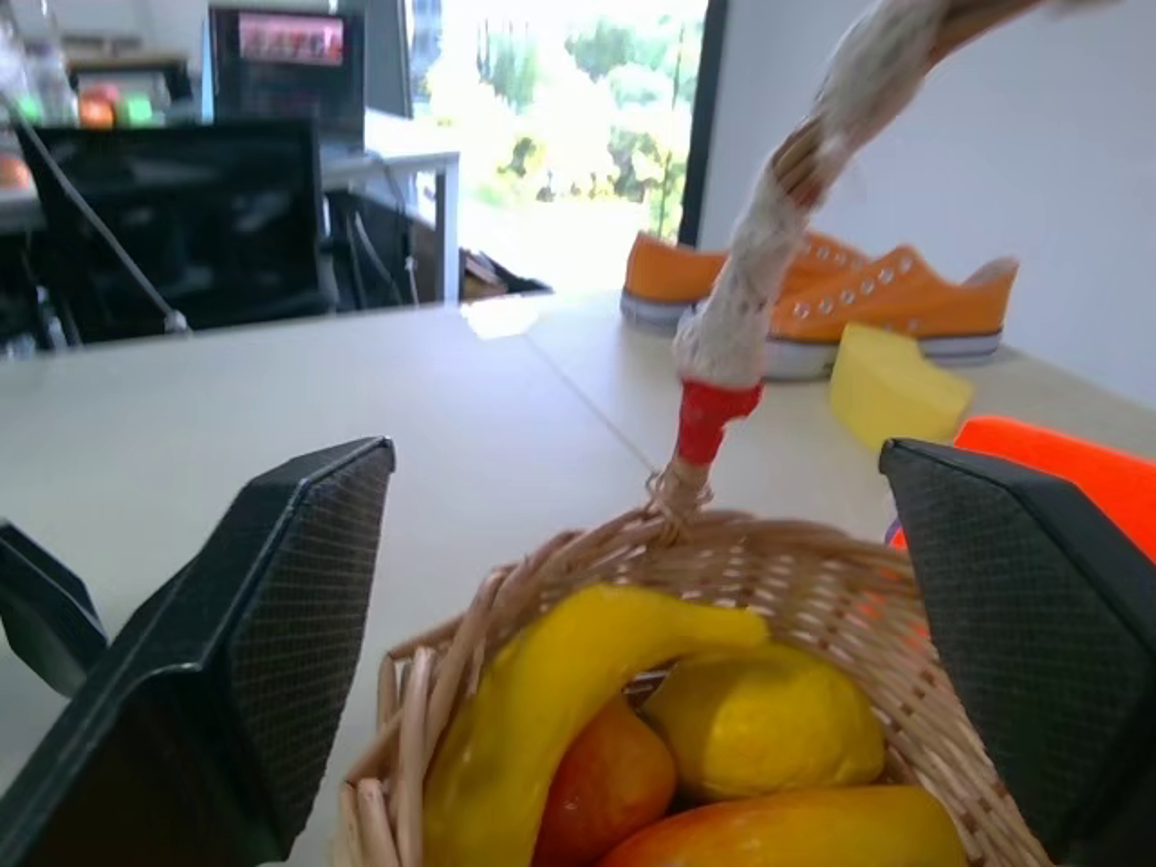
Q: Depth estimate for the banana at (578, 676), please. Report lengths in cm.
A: Around 18.8 cm.
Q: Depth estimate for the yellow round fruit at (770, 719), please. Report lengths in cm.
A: Around 21.3 cm.
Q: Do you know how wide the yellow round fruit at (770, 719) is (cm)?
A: 3.8 cm
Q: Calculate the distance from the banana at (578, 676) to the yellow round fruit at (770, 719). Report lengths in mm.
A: About 67 mm, straight-line.
